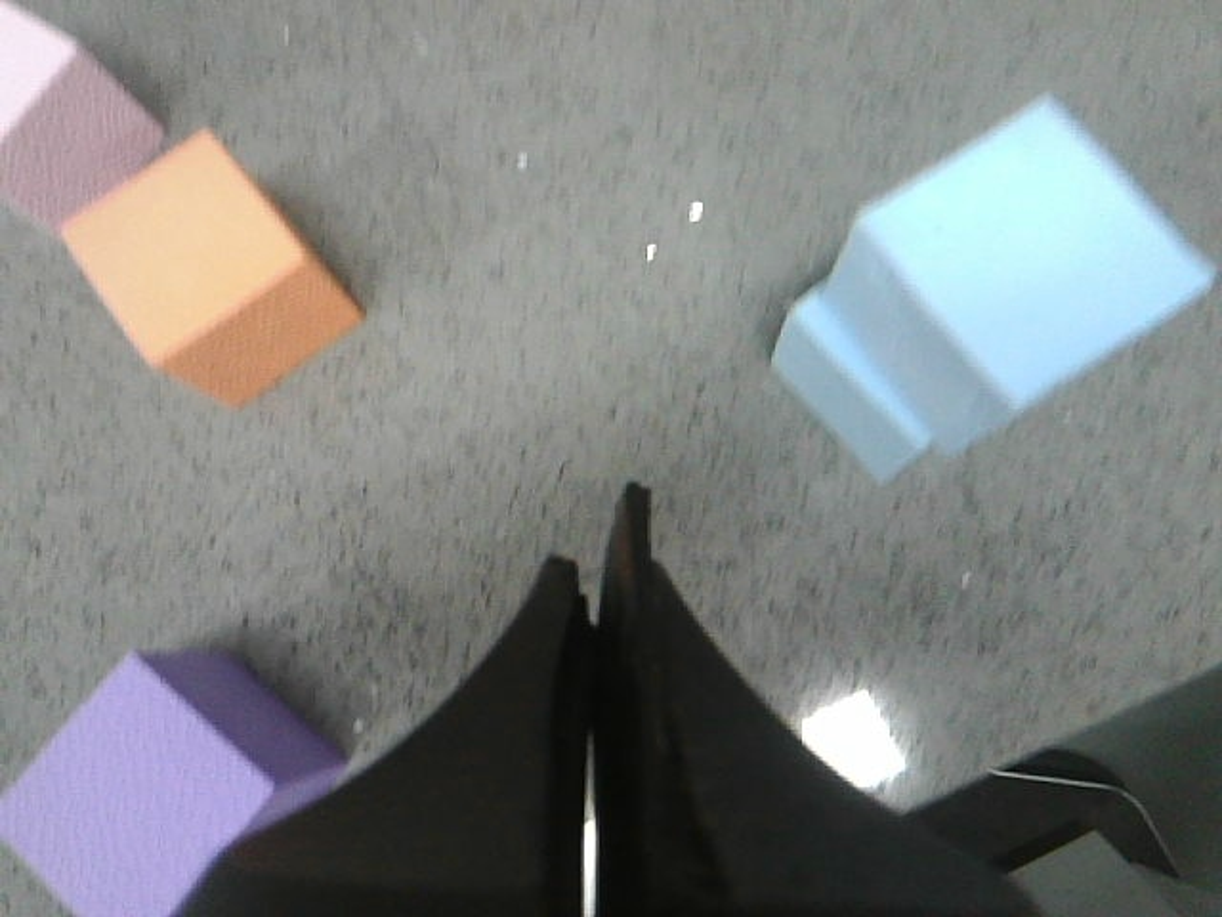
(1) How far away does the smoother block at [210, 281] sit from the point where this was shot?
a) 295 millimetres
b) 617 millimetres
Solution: a)
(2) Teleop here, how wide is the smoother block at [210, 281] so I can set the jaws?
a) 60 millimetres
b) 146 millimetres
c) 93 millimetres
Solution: a)
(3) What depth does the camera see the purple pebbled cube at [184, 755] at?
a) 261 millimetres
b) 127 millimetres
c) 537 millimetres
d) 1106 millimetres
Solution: a)
